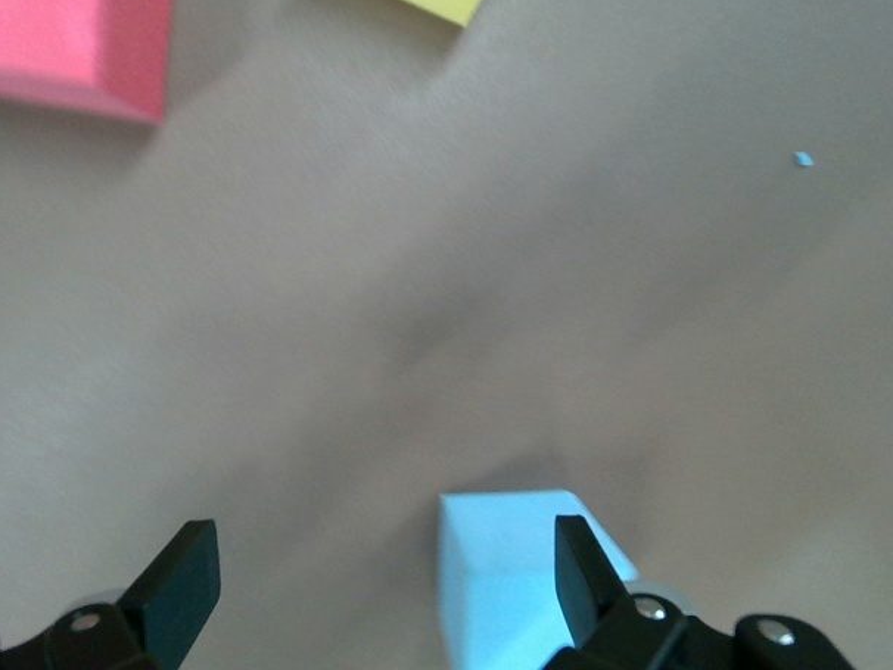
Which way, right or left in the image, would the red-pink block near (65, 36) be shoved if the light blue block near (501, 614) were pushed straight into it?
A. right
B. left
B

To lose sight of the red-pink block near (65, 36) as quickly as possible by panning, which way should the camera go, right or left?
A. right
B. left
A

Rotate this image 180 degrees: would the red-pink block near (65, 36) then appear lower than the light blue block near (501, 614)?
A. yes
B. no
A

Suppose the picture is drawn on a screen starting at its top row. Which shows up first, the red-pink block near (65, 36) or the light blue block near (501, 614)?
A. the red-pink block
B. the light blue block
A

